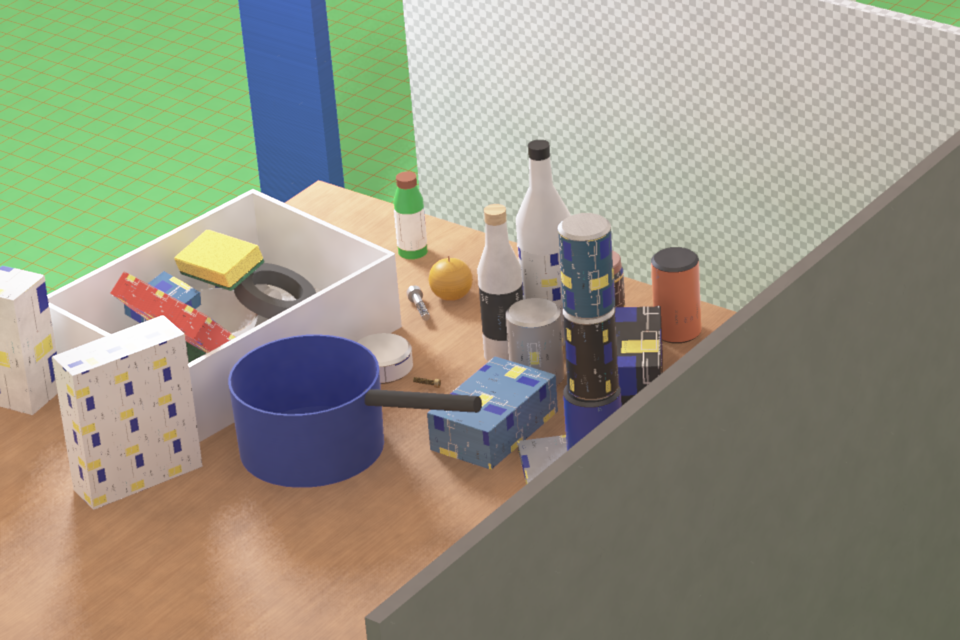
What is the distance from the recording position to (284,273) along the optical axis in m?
4.506

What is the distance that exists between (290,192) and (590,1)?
5.857 ft

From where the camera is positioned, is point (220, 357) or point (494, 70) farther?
point (494, 70)

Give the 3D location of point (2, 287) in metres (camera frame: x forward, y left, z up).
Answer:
(4.284, 0.647, 0.044)

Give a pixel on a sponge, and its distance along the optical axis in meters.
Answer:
(219, 260), 4.444 meters

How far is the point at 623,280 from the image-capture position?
438.3 centimetres

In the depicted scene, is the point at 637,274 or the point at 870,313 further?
the point at 637,274

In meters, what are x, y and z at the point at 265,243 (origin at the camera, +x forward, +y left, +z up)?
(4.633, 0.314, 0.112)

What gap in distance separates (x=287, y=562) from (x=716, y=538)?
1.878 feet

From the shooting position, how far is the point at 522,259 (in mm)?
4354

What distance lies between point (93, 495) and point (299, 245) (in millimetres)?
607

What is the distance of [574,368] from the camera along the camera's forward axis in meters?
4.033

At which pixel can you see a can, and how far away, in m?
[536,336], 4.262 m

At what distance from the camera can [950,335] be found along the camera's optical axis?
164.12 inches

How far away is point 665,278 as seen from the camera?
433.9cm

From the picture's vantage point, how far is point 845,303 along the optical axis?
153.52 inches

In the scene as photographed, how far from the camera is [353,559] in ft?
13.140

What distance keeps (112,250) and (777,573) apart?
9.267 feet
